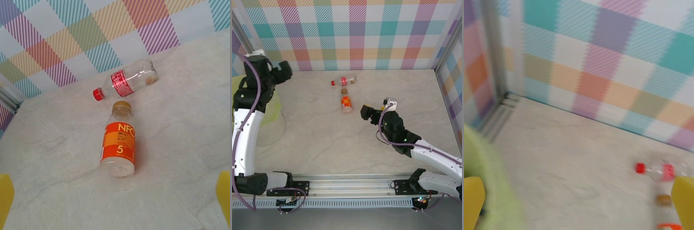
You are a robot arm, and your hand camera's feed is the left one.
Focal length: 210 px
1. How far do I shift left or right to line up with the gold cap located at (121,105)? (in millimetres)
right by 21
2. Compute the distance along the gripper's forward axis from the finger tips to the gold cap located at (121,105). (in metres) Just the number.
0.314
